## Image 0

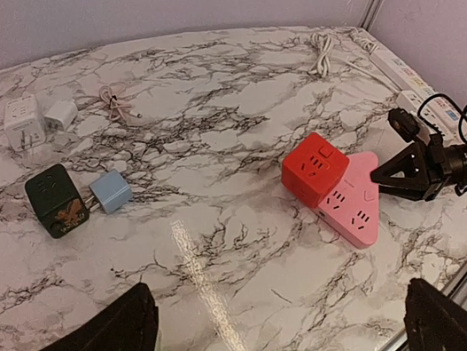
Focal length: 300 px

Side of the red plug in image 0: right.
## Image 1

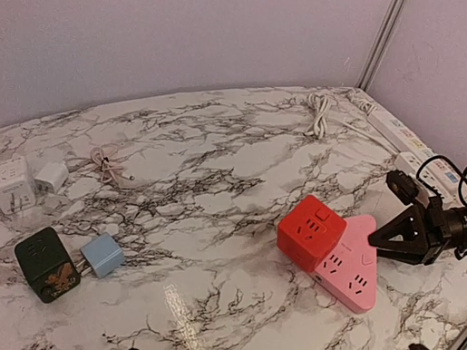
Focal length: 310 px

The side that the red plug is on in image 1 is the right.
